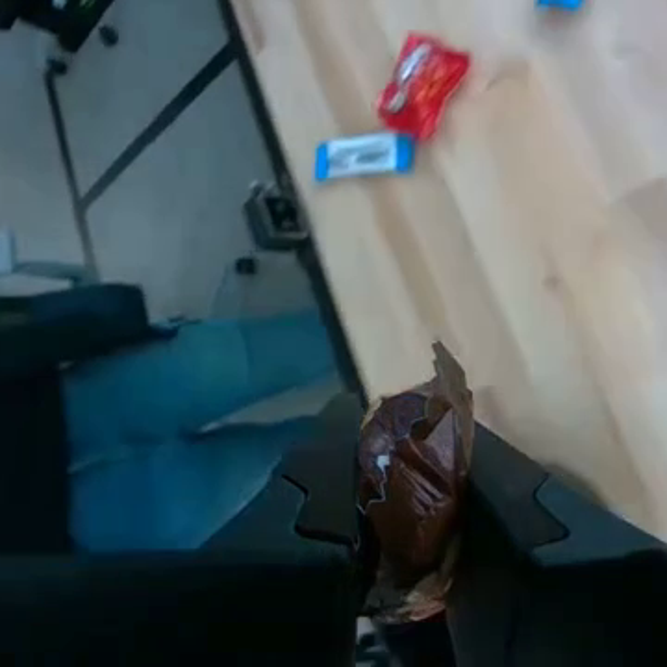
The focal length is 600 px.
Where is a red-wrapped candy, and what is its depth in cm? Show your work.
Pixel: (432, 65)
Endpoints: (400, 133), (442, 44)
Apparent span = √((442 − 400)² + (133 − 44)²) = 98 px
Actual span ≈ 7.2 cm
Depth = focal length × actual span ÷ apparent span = 600 × 7.2 ÷ 98 = 44.1 cm
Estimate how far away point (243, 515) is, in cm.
6.5
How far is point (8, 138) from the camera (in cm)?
291.8
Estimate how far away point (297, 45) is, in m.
0.562
